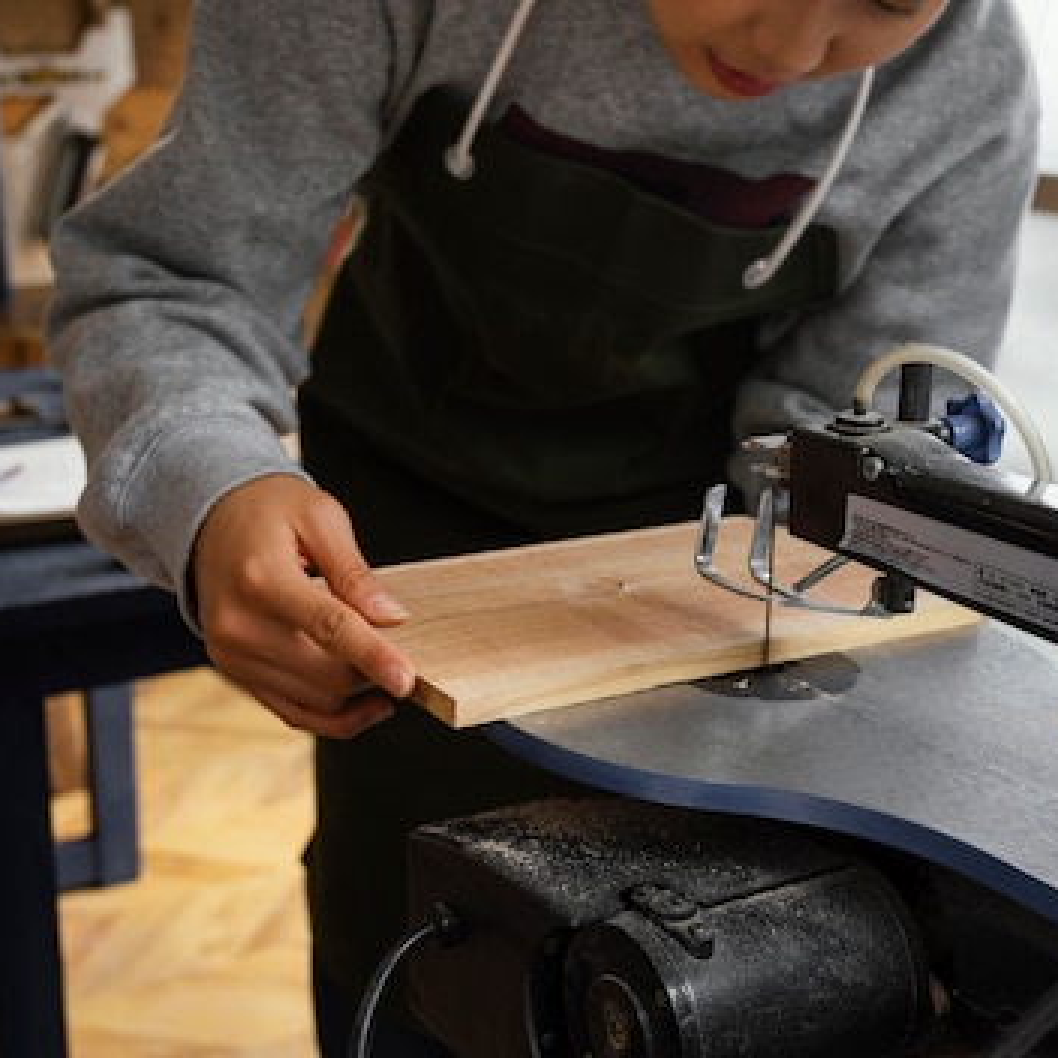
the dark green apron at pixel (509, 428) distance from the white drawstring at pixel (816, 193): 25 cm.
range to the white drawstring at pixel (816, 193): 172 cm.
the white drawstring at pixel (816, 193)_width: 1 cm.
camera range to the dark green apron at pixel (509, 428): 181 cm.
